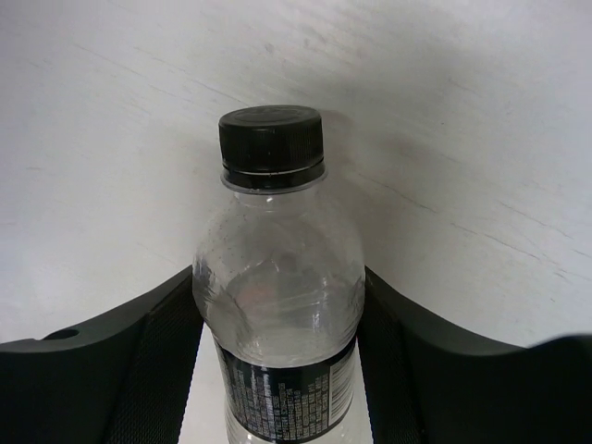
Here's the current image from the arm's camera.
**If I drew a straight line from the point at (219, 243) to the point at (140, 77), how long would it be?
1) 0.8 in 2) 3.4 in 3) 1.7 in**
2)

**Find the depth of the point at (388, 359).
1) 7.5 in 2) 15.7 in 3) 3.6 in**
3)

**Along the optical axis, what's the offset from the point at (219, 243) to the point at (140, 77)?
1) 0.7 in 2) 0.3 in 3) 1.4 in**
3)

